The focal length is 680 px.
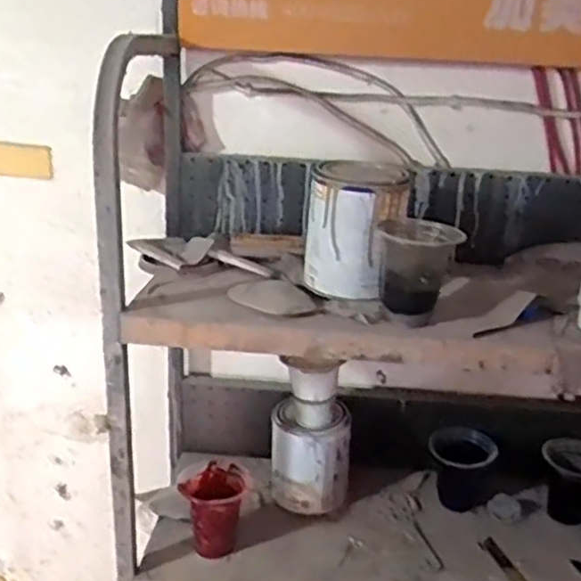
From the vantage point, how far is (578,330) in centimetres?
71.7

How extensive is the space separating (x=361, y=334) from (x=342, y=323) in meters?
0.027

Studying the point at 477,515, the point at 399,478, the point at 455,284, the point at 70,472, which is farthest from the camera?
the point at 70,472

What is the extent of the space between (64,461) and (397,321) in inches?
29.67

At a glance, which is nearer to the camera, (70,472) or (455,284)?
(455,284)

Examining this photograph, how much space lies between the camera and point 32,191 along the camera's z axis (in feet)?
3.320

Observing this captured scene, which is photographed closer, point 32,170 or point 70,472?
point 32,170

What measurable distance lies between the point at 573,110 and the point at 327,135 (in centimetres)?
33.7

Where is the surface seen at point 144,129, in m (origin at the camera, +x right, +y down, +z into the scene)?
(-0.196, -0.216, 0.921)

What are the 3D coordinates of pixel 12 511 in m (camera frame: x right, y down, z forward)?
(-0.506, 0.402, 1.240)

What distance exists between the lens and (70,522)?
1.238 m

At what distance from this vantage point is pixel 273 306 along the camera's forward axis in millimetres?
721

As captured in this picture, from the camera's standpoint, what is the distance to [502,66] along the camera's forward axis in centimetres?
90.0

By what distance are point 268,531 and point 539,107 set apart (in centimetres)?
68.9

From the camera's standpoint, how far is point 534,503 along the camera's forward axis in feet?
3.256

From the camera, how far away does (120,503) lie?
777 mm

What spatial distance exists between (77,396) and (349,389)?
0.455 meters

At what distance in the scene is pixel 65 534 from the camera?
1.248 m

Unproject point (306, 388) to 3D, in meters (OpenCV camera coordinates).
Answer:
(0.022, 0.130, 0.904)

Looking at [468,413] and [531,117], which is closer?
[531,117]

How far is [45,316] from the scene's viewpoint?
1.090m

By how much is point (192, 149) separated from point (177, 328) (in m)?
0.344

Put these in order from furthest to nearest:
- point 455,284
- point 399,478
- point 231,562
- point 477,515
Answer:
point 399,478 > point 477,515 > point 231,562 > point 455,284
